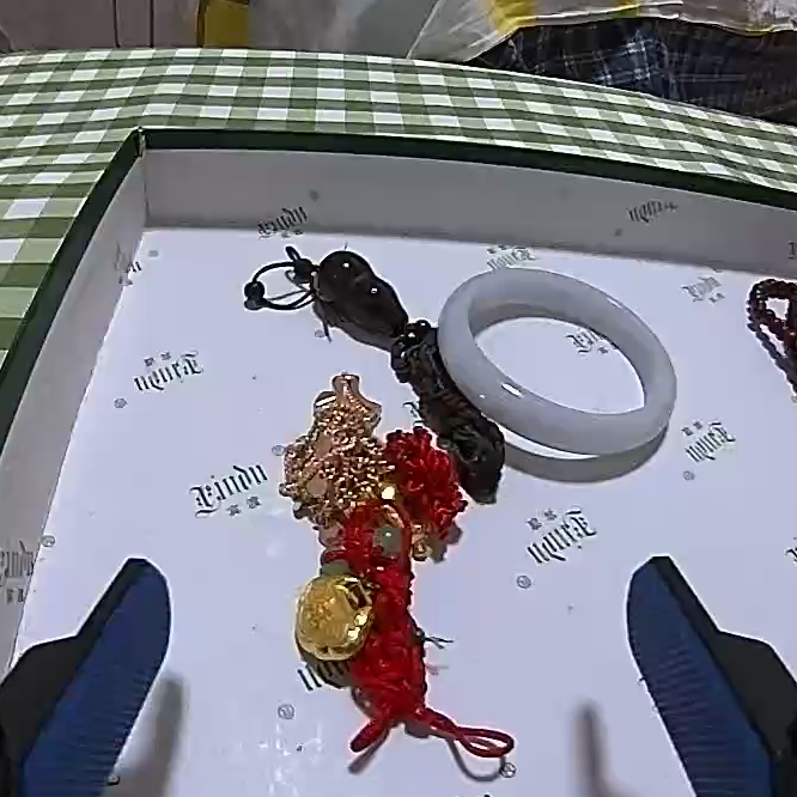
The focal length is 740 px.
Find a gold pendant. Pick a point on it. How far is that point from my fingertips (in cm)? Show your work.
Where the fingertips would meet: pixel (399, 574), depth ≈ 13.1 cm
Gold pendant: pixel (330, 610), depth ≈ 13.8 cm
Ahead = object depth - fingertip depth = 13.8 - 13.1 = 0.7 cm
Right of the fingertips ≈ -1.3 cm
Down from the fingertips ≈ 1.0 cm
Total distance = √(ahead² + right² + down²) = √(0.7² + (-1.3)² + 1.0²) = 1.8 cm
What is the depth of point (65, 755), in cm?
7.2
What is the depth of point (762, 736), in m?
0.070
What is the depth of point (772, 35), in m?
0.768
